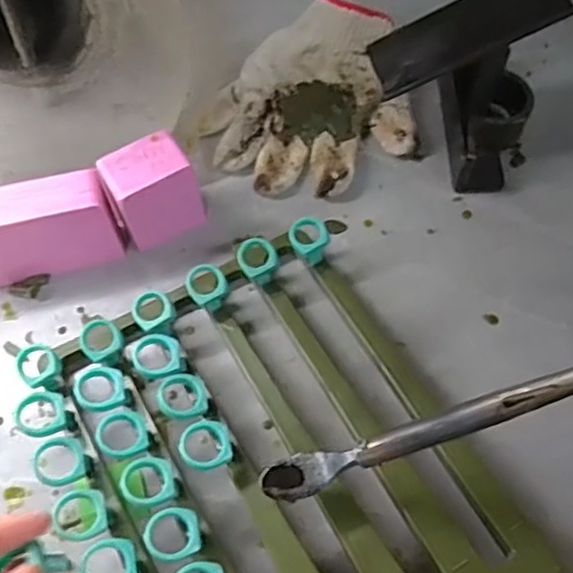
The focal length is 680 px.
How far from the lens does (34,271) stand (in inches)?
19.11

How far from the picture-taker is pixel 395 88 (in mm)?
508

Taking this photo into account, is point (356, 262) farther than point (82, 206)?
Yes

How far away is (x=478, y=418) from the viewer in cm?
31.1

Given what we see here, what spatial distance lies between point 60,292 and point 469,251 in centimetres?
29.5

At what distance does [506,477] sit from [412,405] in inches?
2.72

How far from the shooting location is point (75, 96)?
0.53 metres

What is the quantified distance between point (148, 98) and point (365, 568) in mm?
349

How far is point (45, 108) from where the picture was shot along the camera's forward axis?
1.751 feet

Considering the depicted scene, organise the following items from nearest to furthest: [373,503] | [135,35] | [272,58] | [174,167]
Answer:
[373,503] → [174,167] → [135,35] → [272,58]

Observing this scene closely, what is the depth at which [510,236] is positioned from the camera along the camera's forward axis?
0.50m

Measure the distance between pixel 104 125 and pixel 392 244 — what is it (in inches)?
9.18

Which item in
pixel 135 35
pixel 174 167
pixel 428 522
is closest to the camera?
pixel 428 522

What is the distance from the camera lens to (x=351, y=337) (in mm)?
451

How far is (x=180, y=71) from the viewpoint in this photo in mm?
473

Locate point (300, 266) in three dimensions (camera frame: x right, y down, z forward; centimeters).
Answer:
(1.0, -1.4, 49.1)

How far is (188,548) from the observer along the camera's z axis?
35.1cm

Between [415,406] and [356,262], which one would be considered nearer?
[415,406]

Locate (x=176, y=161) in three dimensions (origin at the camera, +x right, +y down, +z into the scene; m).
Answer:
(-0.072, -0.081, 0.448)

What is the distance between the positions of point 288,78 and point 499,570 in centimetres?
40.2

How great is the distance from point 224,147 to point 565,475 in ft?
1.10

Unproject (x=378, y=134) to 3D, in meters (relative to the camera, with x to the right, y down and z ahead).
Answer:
(0.073, -0.119, 0.540)

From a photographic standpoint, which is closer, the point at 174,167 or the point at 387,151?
the point at 174,167
